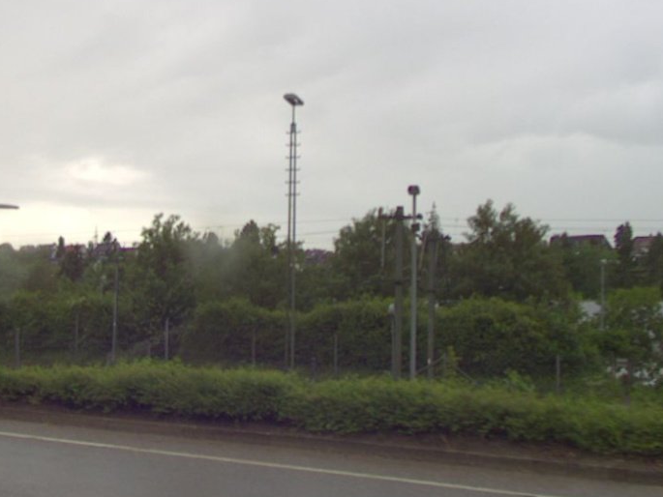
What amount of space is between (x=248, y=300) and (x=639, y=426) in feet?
197

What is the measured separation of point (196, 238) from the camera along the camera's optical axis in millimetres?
73417

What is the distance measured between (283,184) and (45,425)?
29261mm

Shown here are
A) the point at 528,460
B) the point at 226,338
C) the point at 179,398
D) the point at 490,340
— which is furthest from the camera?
the point at 226,338

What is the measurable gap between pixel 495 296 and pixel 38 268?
35.4 m

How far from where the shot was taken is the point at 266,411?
10620 millimetres

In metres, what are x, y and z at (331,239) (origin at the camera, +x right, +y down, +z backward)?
(-0.17, -0.59, -67.08)

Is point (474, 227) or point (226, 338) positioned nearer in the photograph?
point (226, 338)

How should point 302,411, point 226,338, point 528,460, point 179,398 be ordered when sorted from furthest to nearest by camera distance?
point 226,338 > point 179,398 > point 302,411 > point 528,460

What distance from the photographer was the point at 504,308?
55294 millimetres

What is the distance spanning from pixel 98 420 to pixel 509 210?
55340 mm

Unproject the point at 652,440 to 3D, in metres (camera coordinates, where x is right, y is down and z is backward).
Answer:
(2.68, 1.61, -8.83)

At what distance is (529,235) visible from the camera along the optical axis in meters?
64.1

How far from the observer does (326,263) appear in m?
68.0

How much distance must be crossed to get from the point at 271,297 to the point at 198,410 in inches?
2213

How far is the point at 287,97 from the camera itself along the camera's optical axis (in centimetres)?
3957

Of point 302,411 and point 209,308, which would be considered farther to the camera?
point 209,308

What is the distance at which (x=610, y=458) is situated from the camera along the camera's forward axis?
879 centimetres

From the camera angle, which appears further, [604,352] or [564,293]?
[564,293]

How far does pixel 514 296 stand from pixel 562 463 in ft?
171

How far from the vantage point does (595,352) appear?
54.6 m

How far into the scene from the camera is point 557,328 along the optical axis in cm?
5420

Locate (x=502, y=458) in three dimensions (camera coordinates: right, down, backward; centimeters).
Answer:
(148, 182, -891)
